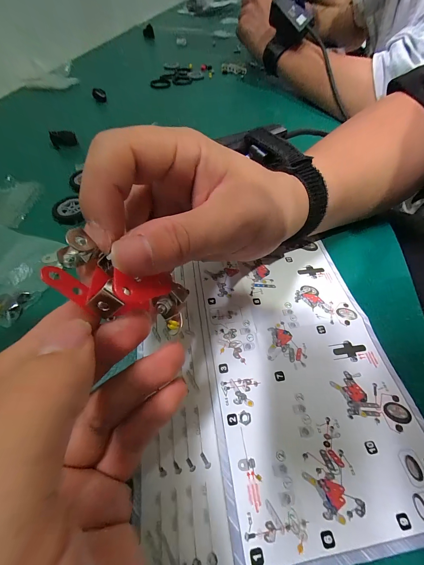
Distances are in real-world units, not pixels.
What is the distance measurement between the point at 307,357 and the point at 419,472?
7.8 centimetres

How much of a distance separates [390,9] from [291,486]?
0.810 m

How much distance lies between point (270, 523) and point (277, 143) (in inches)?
8.86

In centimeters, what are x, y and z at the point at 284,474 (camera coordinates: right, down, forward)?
(3.9, 10.3, 12.9)

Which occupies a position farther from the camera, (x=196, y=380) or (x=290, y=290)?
(x=290, y=290)

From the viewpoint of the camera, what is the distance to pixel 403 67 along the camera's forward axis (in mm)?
296

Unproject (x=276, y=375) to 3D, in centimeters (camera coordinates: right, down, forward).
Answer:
(4.2, 6.1, 15.7)

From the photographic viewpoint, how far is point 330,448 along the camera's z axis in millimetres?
137

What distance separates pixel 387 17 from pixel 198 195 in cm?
71.6

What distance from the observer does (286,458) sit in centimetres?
13.3

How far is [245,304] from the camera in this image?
0.188m

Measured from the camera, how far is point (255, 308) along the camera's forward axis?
0.610ft

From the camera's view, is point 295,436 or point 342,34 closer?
point 295,436

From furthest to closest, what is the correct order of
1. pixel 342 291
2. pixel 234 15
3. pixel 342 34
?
pixel 234 15
pixel 342 34
pixel 342 291

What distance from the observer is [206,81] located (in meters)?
0.460

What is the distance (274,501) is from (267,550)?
18 millimetres

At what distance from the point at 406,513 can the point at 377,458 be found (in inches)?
0.91

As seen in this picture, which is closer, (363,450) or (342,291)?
(363,450)

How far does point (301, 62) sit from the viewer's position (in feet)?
1.330

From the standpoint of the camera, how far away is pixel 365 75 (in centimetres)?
34.3

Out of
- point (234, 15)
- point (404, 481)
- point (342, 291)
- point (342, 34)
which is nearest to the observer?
point (404, 481)

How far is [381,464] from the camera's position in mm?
132

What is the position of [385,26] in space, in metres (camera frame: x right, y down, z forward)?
(0.361, -0.534, 0.500)
